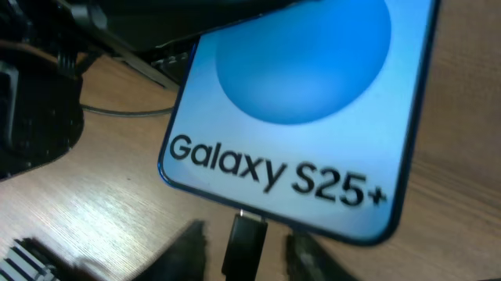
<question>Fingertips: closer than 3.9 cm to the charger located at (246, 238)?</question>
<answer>Yes.</answer>
